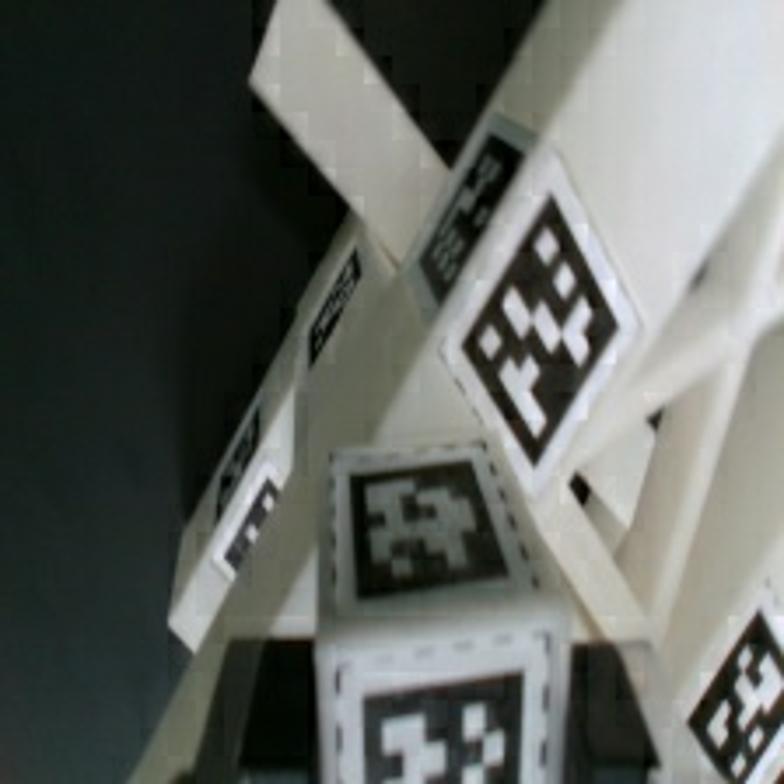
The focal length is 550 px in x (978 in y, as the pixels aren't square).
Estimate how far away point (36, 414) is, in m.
0.183
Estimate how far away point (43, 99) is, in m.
0.166
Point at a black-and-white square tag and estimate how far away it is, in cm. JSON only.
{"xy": [547, 323], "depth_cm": 9.2}
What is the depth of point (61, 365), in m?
0.181
